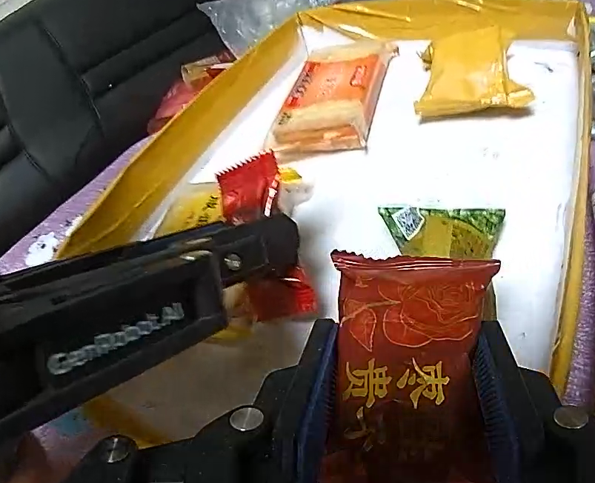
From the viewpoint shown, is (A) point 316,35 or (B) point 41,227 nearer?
(B) point 41,227

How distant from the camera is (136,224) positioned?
25.9cm

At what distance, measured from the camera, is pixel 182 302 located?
3.68 inches

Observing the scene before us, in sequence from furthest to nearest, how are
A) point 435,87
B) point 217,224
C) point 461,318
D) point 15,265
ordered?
1. point 15,265
2. point 435,87
3. point 217,224
4. point 461,318

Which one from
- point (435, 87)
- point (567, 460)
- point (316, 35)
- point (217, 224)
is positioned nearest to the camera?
point (567, 460)

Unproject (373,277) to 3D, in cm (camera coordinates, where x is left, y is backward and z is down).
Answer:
(-2.0, -11.7, 0.9)

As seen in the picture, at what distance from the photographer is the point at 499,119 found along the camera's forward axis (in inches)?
9.13

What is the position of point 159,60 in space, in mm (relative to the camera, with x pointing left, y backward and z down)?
(367, -1055, -441)

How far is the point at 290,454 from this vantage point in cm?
7.5

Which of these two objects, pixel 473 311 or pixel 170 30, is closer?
pixel 473 311

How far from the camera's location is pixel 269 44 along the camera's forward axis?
1.077ft

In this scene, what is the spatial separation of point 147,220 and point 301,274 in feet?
0.43

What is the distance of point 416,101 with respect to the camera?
9.63 inches

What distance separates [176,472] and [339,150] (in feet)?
0.70

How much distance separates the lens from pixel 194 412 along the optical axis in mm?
176

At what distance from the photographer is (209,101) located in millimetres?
294

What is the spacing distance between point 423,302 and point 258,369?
0.302 feet

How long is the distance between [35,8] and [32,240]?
0.93 m

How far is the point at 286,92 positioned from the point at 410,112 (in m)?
0.10

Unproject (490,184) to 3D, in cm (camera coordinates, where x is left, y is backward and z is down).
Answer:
(-9.3, -20.6, -2.7)

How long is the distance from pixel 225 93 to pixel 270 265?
0.18 m

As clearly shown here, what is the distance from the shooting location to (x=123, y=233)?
25.3cm

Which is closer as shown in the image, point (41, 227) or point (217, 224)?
point (217, 224)
